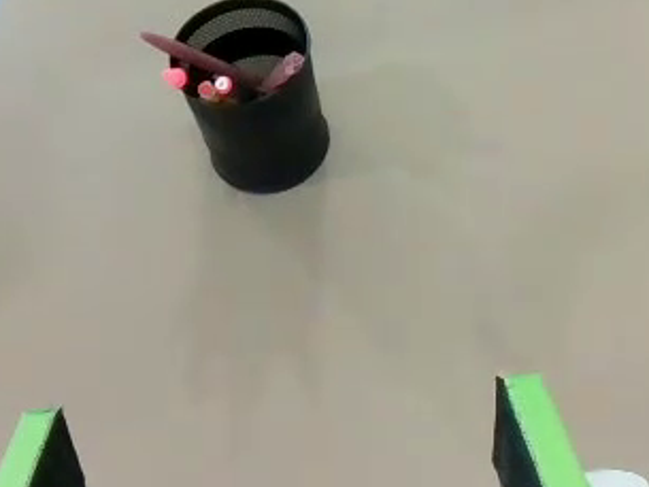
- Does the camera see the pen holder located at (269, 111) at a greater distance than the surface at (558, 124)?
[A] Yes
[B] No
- B
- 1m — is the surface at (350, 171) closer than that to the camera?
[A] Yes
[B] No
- A
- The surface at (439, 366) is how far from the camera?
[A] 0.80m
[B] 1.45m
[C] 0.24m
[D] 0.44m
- D
